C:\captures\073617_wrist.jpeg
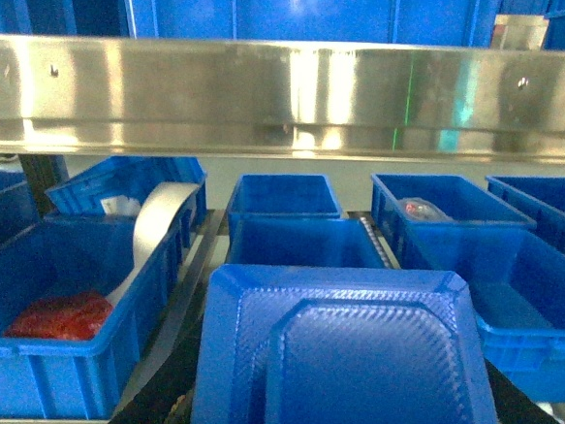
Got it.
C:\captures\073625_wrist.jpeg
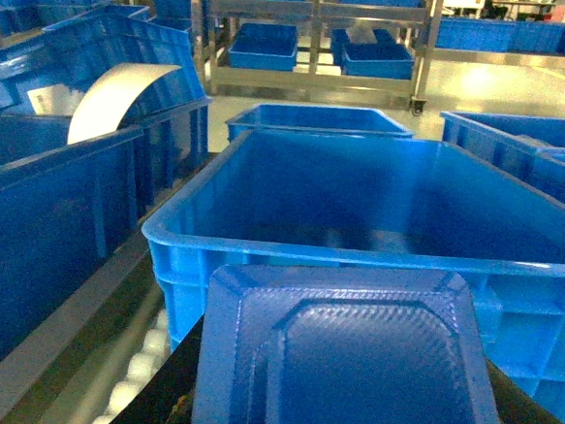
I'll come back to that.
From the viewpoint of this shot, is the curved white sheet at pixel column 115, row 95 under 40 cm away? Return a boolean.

false

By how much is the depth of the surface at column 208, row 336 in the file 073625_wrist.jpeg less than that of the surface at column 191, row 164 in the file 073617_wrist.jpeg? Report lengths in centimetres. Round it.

123 cm

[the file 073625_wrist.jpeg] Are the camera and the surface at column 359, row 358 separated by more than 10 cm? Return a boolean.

false

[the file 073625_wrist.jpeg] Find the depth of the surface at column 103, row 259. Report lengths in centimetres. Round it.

52 cm

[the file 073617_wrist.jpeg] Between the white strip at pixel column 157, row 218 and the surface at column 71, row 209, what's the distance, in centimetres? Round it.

27 cm

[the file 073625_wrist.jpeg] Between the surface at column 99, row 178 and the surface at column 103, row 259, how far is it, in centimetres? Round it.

11 cm

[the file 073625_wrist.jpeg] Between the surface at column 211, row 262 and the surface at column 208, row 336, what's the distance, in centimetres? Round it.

17 cm

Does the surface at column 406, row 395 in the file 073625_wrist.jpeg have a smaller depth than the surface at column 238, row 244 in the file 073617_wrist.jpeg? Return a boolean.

true

